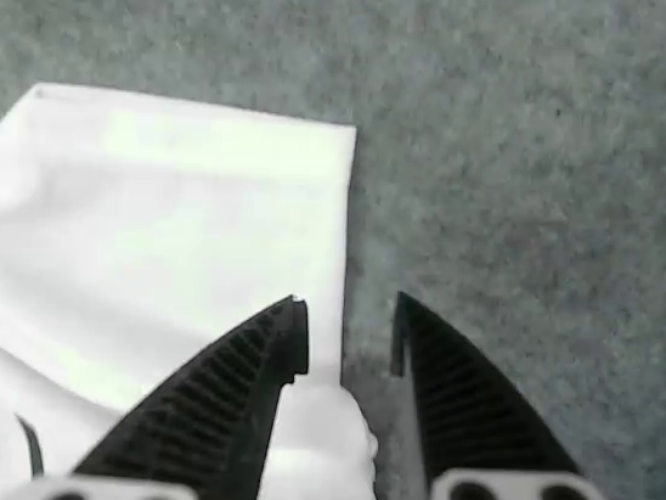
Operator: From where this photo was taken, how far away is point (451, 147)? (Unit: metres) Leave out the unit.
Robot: 0.158
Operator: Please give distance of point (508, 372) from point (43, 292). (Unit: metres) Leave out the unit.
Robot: 0.146
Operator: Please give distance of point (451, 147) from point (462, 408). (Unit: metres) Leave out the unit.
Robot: 0.086
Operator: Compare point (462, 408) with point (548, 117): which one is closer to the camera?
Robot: point (462, 408)
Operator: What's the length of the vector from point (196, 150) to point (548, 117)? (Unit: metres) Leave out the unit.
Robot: 0.101
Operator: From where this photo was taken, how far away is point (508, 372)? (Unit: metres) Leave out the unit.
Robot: 0.176
